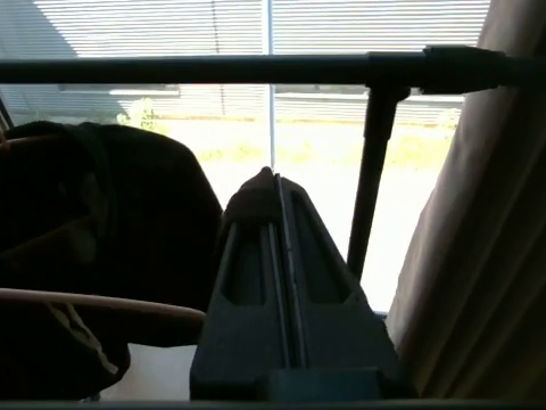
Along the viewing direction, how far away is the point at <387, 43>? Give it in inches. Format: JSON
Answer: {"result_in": 32.7}
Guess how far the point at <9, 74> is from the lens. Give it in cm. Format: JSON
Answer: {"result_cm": 31.1}
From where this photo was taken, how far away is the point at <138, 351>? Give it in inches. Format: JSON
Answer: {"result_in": 54.1}
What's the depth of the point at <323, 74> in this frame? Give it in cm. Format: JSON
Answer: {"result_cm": 28.0}
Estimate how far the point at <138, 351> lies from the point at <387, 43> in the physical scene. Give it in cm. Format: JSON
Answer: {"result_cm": 130.7}
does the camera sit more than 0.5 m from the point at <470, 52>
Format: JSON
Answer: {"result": false}
